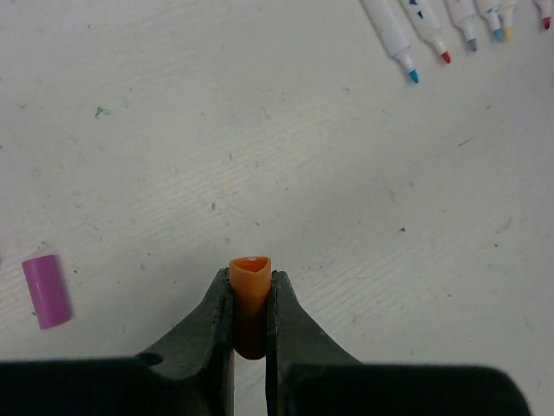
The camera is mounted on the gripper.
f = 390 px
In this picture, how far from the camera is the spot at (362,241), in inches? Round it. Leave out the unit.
8
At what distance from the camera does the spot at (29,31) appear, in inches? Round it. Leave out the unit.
7
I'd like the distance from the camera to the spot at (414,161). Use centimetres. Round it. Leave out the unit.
23
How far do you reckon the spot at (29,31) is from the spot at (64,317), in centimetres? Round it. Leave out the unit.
13
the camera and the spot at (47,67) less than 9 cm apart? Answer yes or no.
no
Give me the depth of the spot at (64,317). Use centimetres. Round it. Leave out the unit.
17
